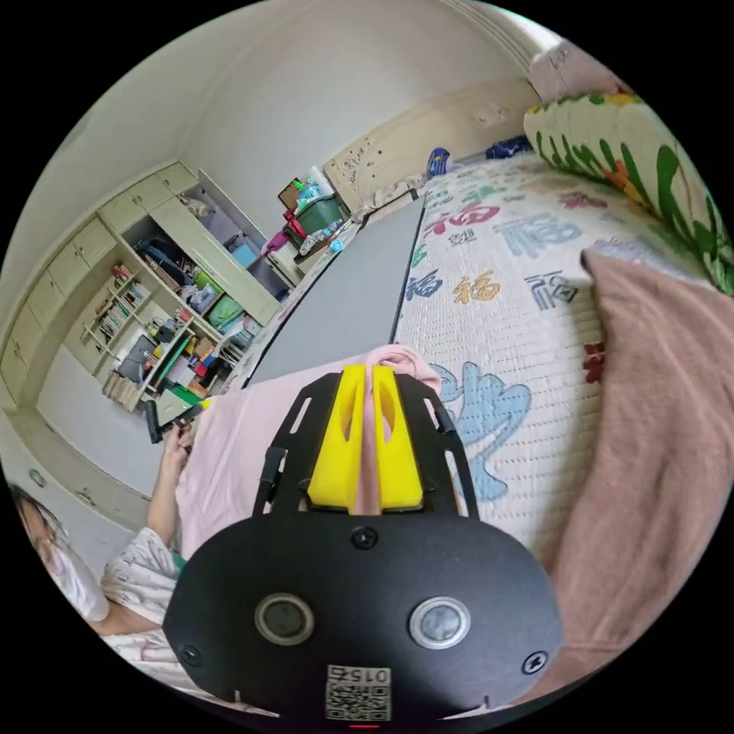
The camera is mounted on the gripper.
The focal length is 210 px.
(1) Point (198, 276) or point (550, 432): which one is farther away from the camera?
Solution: Point (198, 276) is further away.
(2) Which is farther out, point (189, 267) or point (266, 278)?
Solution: That would be point (266, 278).
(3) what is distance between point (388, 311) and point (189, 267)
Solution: Close to 11.1ft.
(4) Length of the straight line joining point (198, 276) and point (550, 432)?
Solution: Roughly 11.6ft.
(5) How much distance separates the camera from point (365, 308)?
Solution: That's 1.5ft.
